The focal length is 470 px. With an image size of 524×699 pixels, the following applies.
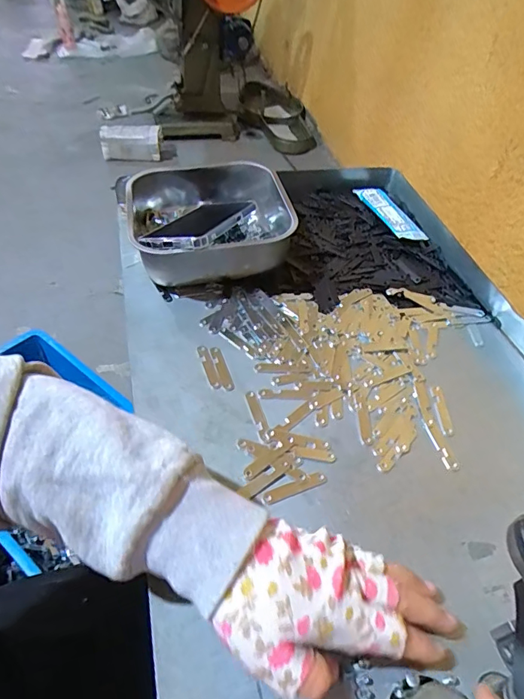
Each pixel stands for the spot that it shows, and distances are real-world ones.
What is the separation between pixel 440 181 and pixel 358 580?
1.71m

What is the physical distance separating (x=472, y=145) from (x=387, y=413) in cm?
143.9

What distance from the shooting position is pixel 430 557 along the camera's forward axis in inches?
13.46

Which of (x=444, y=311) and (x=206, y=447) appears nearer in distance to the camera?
(x=206, y=447)

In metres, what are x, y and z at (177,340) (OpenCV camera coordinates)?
(-0.085, -0.010, 0.469)

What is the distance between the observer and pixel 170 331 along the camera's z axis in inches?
18.81

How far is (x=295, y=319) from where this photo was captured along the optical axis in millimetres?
493

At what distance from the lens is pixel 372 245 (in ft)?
1.90

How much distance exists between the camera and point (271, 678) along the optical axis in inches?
9.59

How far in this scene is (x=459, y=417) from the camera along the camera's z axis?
0.43 m

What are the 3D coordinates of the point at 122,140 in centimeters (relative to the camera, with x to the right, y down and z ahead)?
(-65.1, -97.6, 217.1)

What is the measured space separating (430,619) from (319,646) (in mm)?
80

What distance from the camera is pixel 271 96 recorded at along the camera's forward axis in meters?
2.57

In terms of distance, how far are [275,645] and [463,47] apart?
178.5 centimetres

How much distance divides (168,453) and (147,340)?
0.21 metres

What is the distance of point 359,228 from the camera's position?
0.60 m

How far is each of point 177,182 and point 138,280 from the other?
0.478 feet

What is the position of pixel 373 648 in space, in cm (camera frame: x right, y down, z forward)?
(6.2, 16.5, 26.1)

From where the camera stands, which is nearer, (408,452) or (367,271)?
(408,452)

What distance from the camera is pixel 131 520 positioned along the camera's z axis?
0.826 feet

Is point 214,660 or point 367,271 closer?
point 214,660

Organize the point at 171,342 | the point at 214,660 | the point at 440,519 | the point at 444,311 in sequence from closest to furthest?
the point at 214,660
the point at 440,519
the point at 171,342
the point at 444,311

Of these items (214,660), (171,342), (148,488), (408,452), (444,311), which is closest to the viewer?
(148,488)
